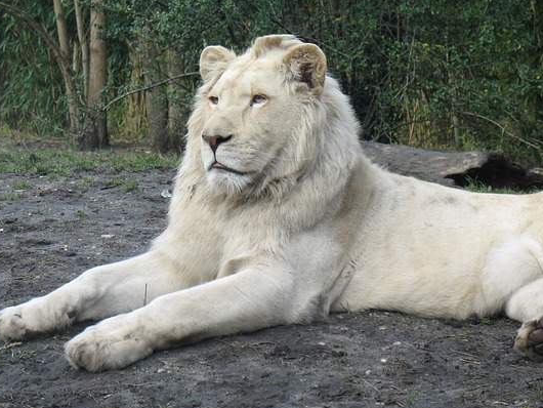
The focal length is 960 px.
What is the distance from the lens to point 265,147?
4303mm

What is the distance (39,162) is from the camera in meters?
9.84

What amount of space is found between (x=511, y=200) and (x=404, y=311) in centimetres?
81

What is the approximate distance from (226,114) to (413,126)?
634 centimetres

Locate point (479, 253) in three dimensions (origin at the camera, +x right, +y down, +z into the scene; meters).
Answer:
(0.99, 0.24, 4.59)

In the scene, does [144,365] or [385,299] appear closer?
[144,365]

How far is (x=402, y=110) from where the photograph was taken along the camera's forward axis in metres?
9.87

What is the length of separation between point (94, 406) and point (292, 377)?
2.46 feet

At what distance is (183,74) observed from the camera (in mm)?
9680

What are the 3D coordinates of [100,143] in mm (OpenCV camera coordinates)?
(-2076, -742, 11668)

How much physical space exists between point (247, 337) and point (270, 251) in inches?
16.2

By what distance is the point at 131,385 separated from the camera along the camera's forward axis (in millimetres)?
3565

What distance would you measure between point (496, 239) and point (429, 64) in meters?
4.91

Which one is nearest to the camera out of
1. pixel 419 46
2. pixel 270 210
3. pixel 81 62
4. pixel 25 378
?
pixel 25 378

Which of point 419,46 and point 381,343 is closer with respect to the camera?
point 381,343

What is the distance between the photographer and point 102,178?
28.1 feet

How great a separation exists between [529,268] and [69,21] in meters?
10.5

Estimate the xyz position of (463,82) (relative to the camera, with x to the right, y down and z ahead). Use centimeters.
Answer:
(179, -113, 899)

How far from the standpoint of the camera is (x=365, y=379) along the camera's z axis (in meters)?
3.67

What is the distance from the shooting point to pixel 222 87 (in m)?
4.43

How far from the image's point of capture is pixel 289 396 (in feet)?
11.4

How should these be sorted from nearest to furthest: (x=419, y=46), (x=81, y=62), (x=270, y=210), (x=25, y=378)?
(x=25, y=378) < (x=270, y=210) < (x=419, y=46) < (x=81, y=62)

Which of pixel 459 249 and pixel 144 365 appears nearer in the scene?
pixel 144 365
